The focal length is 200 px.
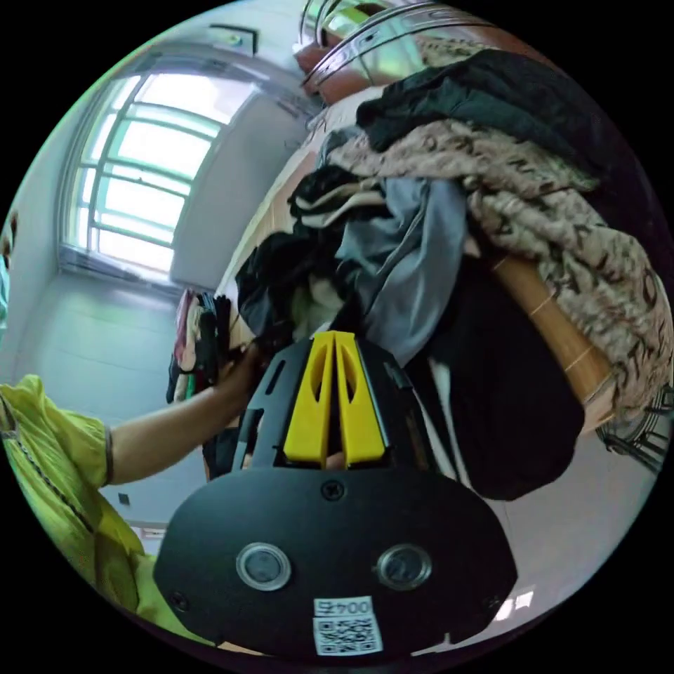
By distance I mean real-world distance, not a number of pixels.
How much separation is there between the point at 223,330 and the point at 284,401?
85.7cm

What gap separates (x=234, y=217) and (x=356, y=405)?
2.006 meters

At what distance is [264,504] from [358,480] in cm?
2.7

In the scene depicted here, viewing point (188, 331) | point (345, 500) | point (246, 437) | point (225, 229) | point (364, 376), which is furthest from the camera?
point (225, 229)

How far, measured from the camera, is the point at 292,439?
0.063 metres

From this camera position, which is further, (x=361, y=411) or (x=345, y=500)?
(x=361, y=411)

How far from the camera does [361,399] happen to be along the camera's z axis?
0.078 meters

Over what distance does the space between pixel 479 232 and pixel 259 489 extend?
0.923ft

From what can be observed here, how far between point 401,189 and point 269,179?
1676mm

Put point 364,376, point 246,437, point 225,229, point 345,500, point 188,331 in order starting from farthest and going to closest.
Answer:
point 225,229
point 188,331
point 364,376
point 246,437
point 345,500

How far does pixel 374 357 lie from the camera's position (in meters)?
0.099

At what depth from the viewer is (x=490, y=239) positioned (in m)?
0.170

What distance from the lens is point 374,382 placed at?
3.35 inches

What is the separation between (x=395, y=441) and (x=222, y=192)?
2006 millimetres

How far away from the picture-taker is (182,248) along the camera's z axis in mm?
1471

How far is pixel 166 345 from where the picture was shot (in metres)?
1.567

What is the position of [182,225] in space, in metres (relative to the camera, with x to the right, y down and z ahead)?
(-1.484, -1.096, 1.296)

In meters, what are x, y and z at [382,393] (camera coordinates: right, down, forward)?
(0.018, 0.022, 0.080)

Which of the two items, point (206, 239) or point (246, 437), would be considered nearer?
point (246, 437)

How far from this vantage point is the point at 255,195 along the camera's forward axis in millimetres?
1318

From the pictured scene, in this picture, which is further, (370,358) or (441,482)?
(370,358)

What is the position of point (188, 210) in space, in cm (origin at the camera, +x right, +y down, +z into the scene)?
(-136.7, -117.8, 122.0)

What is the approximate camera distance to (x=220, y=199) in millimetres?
1252
